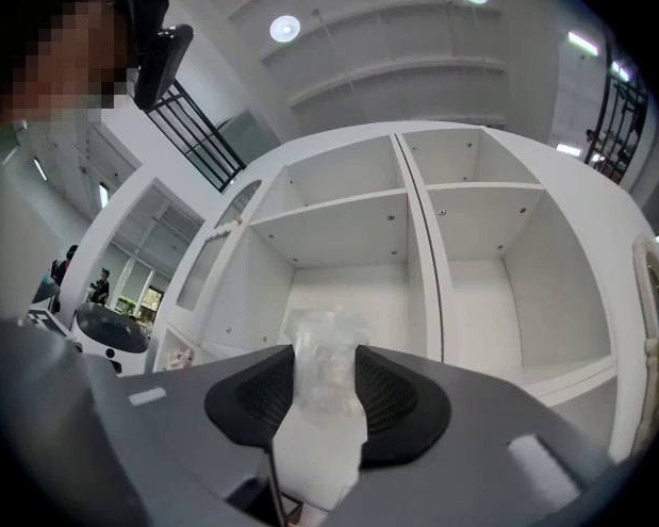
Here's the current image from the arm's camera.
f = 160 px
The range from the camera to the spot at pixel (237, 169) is 2210 mm.
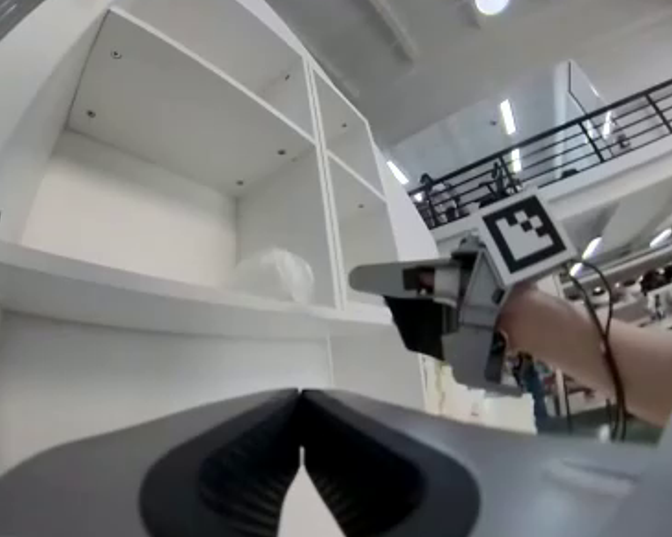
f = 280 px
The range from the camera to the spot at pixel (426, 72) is 4275 mm.
